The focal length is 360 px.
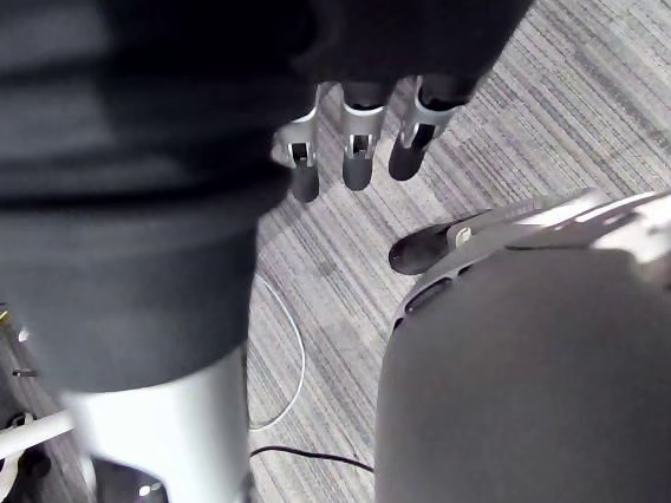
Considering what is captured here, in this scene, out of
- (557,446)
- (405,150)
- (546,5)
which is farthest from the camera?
(546,5)

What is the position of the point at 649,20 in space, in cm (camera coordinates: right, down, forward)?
(46.1, -34.0, 54.8)

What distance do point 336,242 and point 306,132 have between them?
1.920 feet

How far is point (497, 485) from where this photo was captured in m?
0.095

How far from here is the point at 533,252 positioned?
15.6 cm

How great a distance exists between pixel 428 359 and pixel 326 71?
125 mm

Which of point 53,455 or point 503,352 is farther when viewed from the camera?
point 53,455

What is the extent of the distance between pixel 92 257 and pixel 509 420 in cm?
11.1

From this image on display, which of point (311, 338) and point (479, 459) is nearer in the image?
point (479, 459)

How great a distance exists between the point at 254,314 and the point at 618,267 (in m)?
0.756

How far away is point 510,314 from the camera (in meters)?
0.132

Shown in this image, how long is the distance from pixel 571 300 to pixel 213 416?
11.8 cm

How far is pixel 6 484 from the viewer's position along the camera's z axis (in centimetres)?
86.4

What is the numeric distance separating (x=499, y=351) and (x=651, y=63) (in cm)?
66.5

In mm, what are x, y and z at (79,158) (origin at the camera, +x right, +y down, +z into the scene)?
(-28, -10, 37)

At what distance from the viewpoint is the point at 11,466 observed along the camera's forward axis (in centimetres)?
88.0

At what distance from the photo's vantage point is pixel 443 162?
0.650 meters

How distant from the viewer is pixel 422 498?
0.114 meters

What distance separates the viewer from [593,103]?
1.879 feet

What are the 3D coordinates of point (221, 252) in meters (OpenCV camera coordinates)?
(-0.014, 0.000, 0.044)

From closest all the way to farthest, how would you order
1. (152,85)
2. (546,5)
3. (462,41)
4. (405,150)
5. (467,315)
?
(152,85)
(462,41)
(467,315)
(405,150)
(546,5)

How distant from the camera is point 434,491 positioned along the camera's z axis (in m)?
0.113

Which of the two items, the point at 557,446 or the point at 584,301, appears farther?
the point at 584,301
